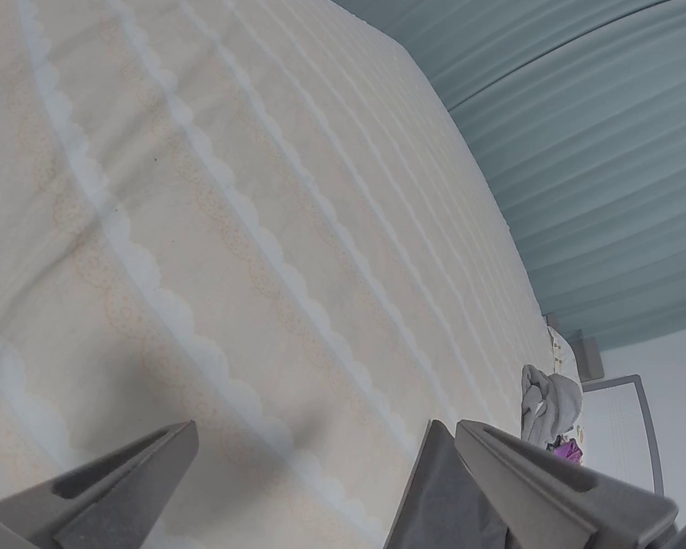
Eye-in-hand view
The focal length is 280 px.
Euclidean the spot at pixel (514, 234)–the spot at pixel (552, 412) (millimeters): 1179
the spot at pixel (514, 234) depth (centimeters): 141
